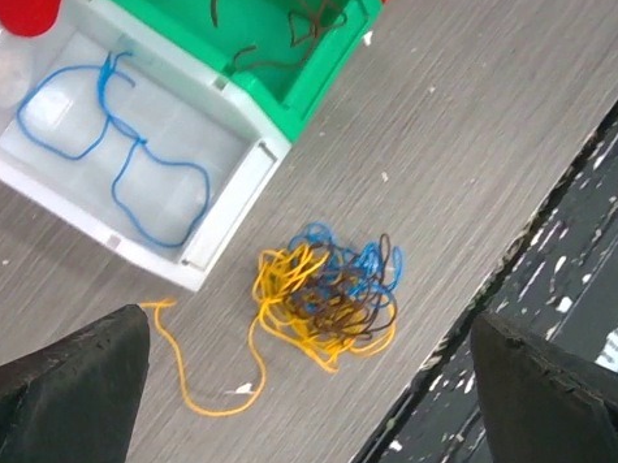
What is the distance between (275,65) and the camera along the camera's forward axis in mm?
415

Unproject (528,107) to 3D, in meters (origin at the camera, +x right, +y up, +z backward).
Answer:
(0.178, 0.100, -0.454)

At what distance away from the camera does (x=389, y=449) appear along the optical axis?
1.402 ft

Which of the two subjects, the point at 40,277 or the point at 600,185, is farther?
the point at 600,185

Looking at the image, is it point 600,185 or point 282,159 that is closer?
point 282,159

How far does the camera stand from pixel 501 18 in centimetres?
45.3

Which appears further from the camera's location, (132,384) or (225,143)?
(225,143)

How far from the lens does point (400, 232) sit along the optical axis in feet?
1.424

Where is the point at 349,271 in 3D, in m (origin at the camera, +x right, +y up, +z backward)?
(0.027, -0.026, -0.370)

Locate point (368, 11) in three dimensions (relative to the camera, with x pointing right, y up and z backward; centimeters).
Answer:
(4.2, 15.3, -39.5)

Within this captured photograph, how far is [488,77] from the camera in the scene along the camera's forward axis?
449 mm

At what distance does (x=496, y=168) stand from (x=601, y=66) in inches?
5.09

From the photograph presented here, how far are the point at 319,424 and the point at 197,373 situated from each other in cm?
10.0

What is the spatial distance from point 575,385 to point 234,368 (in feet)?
1.130

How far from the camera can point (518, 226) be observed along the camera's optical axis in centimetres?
44.9

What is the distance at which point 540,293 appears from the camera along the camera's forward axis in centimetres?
45.0

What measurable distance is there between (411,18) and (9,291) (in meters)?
0.357

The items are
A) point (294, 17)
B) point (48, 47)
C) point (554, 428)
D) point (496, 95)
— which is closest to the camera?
point (554, 428)

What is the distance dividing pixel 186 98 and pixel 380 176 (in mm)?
153

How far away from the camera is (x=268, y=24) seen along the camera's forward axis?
1.377 feet

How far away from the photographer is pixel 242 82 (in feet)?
1.110

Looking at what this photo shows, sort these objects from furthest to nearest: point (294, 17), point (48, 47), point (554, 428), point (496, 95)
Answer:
point (496, 95)
point (294, 17)
point (48, 47)
point (554, 428)
